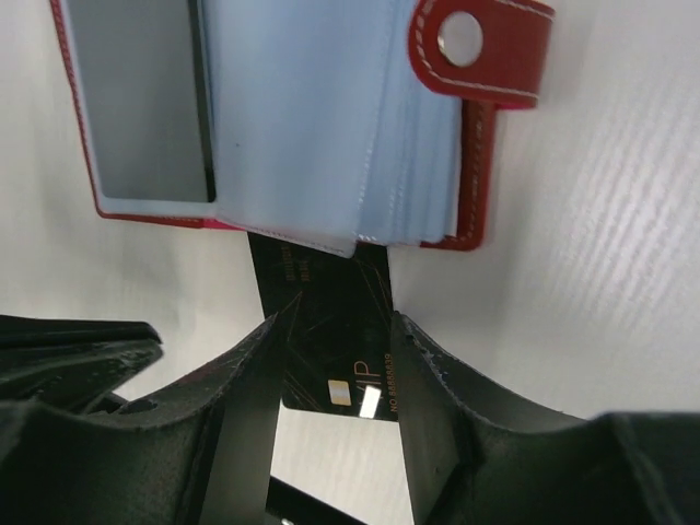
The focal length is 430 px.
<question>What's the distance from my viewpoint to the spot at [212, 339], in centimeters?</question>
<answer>18.5 centimeters</answer>
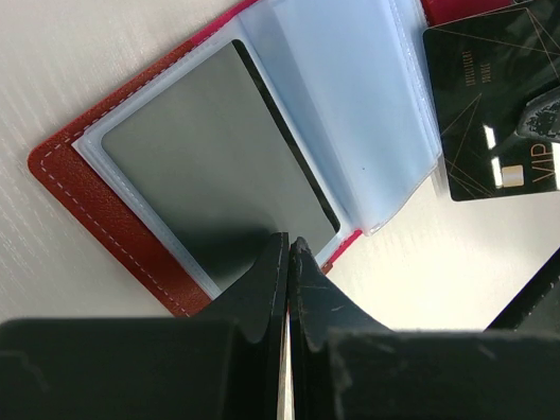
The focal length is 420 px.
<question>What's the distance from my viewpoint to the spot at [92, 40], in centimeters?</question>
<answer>11.3 centimeters</answer>
